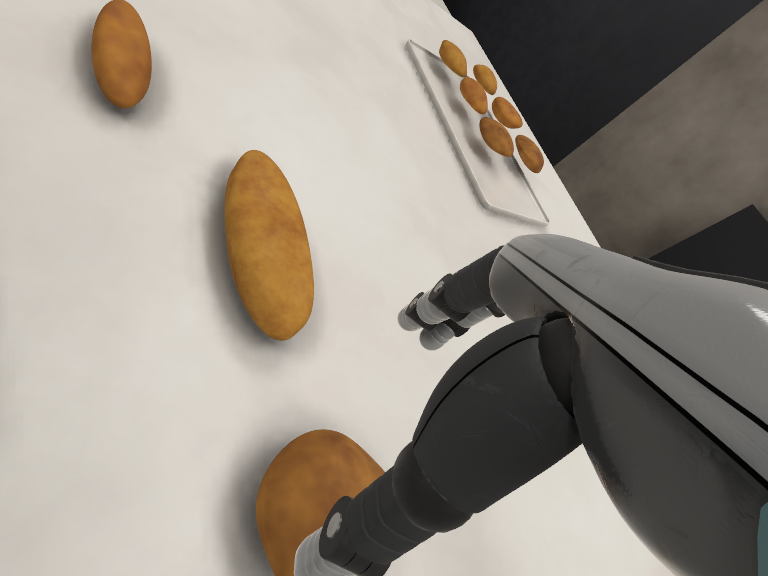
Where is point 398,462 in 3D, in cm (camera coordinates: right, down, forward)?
(0.4, 4.5, 10.2)

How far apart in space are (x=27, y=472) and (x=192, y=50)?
575 mm

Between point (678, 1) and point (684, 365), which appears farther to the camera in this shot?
point (678, 1)

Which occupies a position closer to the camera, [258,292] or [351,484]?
[351,484]

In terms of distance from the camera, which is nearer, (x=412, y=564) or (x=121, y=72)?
(x=412, y=564)

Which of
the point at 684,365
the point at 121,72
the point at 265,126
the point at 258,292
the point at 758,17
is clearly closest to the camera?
the point at 684,365

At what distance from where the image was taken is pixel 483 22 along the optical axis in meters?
2.876

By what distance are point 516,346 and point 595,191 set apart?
218.5 centimetres

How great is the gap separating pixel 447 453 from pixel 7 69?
0.568 m

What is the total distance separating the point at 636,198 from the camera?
5.943ft

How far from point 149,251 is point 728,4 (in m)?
2.624

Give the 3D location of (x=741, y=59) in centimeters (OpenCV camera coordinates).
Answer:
(141.1, -90.2, 155.5)

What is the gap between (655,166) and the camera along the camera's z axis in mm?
1760

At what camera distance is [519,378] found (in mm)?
79

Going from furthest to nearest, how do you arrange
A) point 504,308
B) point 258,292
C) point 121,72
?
point 121,72
point 258,292
point 504,308

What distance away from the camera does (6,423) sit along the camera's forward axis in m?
0.274

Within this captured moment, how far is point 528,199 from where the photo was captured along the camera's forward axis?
3.635ft

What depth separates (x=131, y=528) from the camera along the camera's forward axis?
28.5 centimetres

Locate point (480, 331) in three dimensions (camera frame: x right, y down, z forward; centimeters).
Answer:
(16.4, 7.4, 66.8)

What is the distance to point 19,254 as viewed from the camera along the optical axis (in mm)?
327

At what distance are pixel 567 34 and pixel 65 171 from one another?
2.836 m

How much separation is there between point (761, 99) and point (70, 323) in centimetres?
220.0

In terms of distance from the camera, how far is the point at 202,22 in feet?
2.076
